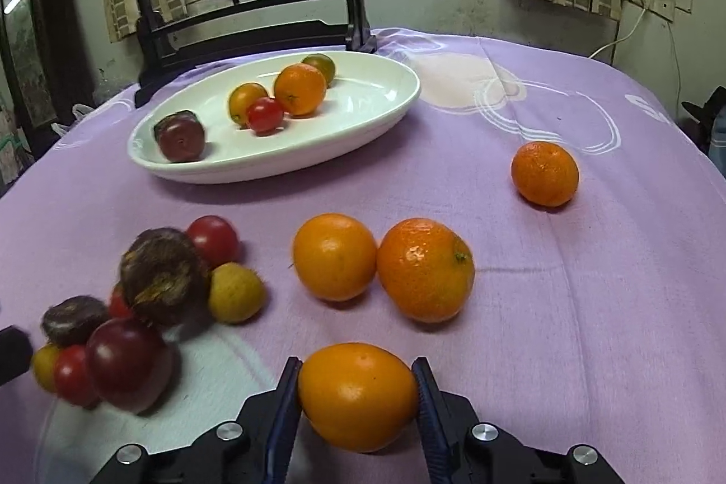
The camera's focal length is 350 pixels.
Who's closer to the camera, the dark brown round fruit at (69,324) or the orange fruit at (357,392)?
orange fruit
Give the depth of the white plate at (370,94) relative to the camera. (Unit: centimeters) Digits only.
28.8
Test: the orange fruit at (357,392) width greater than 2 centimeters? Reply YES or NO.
YES
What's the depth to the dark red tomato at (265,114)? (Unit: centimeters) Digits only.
23.9
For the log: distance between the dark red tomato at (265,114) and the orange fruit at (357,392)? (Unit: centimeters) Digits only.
22.8
